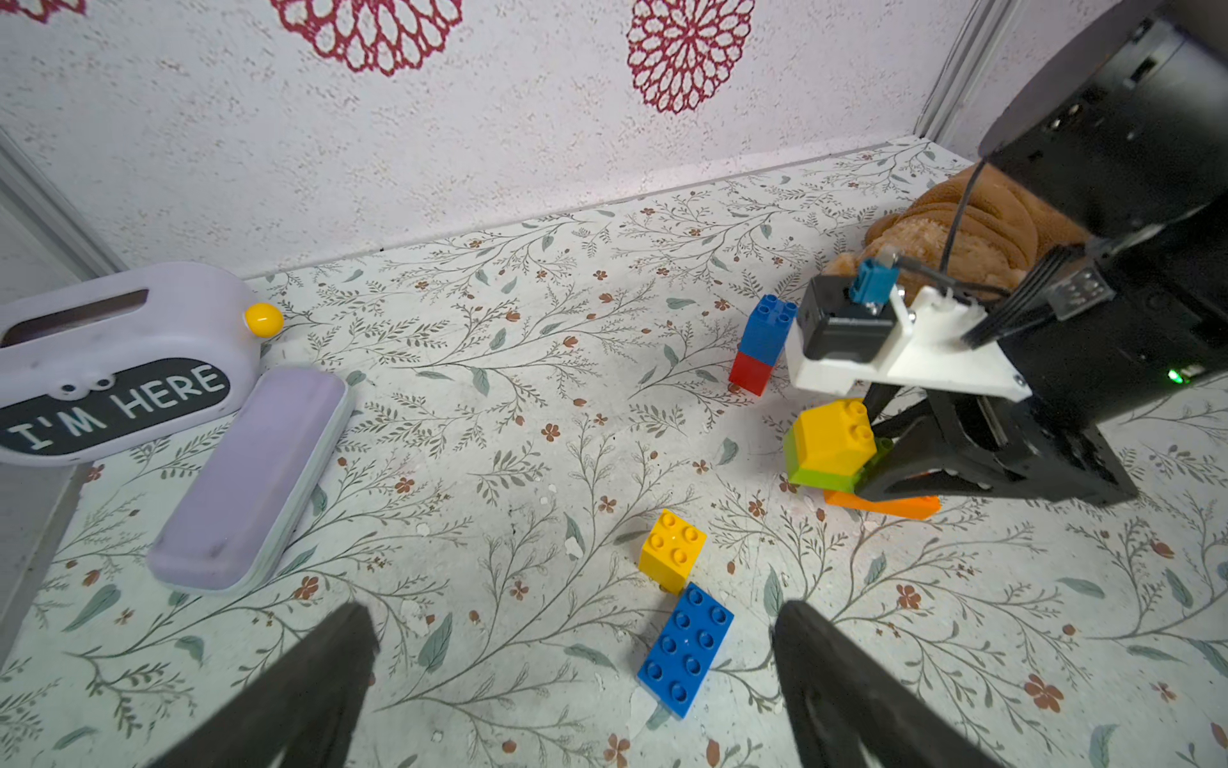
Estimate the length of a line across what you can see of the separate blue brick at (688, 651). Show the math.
Actual size ≈ 3.3 cm
Endpoints: (660, 635), (711, 664)
Size in pixels = √((711 − 660)² + (664 − 635)²) = 59 px
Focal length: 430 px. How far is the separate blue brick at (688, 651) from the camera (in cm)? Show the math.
Distance from the camera = focal length × actual size ÷ size in pixels = 430 × 3.3 ÷ 59 = 24.1 cm
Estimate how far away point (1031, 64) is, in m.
0.620
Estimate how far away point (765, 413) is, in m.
0.376
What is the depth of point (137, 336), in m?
0.325
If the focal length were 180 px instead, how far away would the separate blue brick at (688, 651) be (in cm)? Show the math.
Distance from the camera = focal length × actual size ÷ size in pixels = 180 × 3.3 ÷ 59 = 10.1 cm
